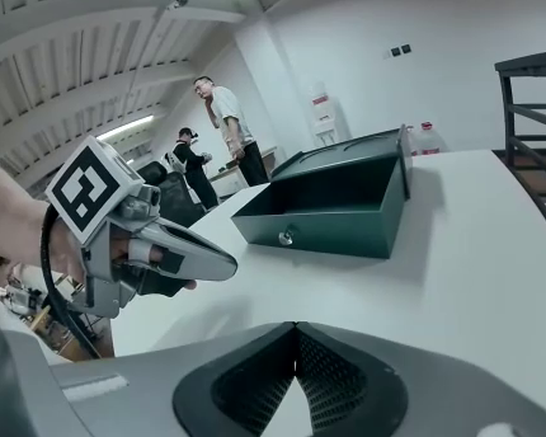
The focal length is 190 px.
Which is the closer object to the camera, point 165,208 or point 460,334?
point 460,334

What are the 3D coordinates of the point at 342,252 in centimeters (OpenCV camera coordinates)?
(7.6, 3.7, 20.1)

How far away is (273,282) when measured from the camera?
22.0 cm

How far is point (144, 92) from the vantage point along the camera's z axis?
11.017 feet

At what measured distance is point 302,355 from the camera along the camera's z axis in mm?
89

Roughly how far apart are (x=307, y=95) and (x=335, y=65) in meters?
0.481

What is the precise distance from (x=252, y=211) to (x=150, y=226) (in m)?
0.189

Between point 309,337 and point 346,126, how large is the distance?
2.393 meters

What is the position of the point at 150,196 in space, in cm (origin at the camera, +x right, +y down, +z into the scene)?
(-13.0, -2.5, 18.9)

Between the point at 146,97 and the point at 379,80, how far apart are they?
460.6cm

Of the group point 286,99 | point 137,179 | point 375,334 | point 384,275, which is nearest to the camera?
point 375,334

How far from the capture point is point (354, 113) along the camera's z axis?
189.3cm

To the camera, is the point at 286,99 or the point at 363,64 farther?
the point at 286,99

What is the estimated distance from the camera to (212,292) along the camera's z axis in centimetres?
25.9

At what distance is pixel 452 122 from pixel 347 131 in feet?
3.741

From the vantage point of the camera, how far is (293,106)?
2.233 metres

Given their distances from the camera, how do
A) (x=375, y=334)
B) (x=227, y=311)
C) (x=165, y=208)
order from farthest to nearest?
(x=165, y=208)
(x=227, y=311)
(x=375, y=334)

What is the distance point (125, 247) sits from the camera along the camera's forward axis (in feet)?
0.506

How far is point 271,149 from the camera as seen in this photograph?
9.309ft

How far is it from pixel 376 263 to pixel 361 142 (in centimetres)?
24.5

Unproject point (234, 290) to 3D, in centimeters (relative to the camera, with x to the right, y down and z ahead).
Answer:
(-5.2, 9.3, 24.1)

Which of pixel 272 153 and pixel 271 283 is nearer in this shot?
pixel 271 283

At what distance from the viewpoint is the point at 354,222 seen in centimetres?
16.7
